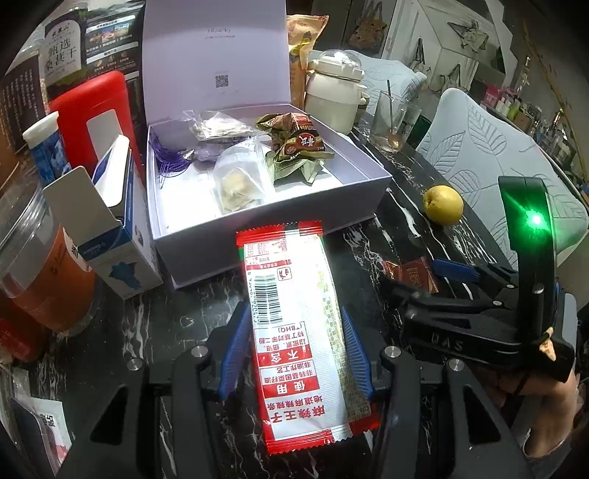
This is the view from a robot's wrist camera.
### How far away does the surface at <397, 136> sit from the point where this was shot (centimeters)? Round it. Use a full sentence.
Measured from the camera, the surface at <397, 136> is 36 centimeters away.

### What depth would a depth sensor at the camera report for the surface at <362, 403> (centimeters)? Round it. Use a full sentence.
From the lens, the surface at <362, 403> is about 9 centimeters away.

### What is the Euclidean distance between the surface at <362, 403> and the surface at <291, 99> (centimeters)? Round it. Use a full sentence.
The segment joining the surface at <362, 403> and the surface at <291, 99> has a length of 40 centimeters.

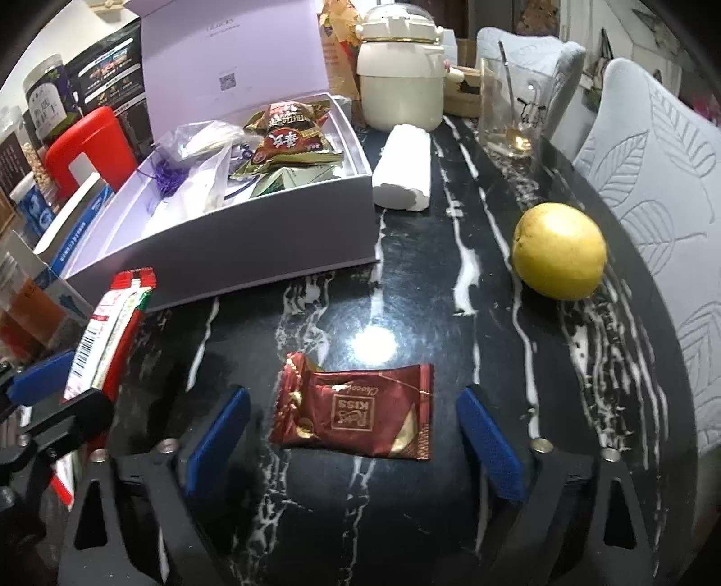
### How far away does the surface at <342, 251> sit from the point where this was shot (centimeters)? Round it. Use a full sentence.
Measured from the camera, the surface at <342, 251> is 15 centimeters away.

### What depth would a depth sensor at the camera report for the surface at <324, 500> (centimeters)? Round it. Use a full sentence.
From the lens, the surface at <324, 500> is about 10 centimeters away.

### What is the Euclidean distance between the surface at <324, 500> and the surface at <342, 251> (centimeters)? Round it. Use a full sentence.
The segment joining the surface at <324, 500> and the surface at <342, 251> has a length of 13 centimeters.

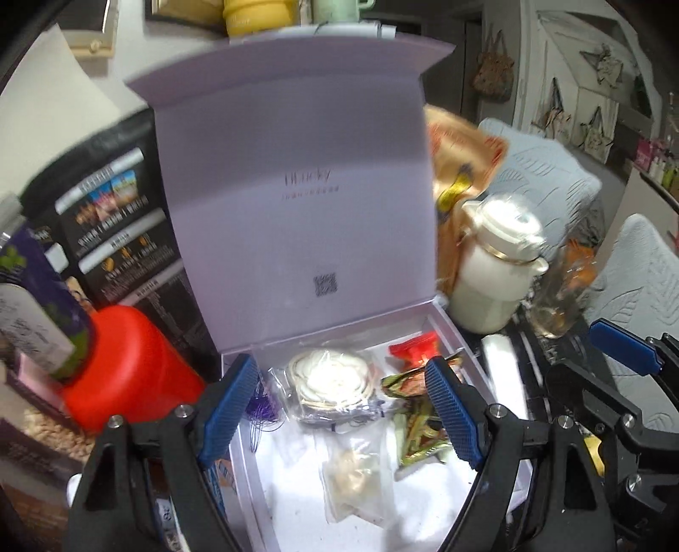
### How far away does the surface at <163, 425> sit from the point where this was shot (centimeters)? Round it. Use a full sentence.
Measured from the camera, the surface at <163, 425> is 6 centimeters away.

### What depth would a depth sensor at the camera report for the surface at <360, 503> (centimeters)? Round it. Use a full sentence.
From the lens, the surface at <360, 503> is about 17 centimeters away.

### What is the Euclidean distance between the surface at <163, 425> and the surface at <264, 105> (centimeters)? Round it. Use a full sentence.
The segment joining the surface at <163, 425> and the surface at <264, 105> has a length of 20 centimeters.

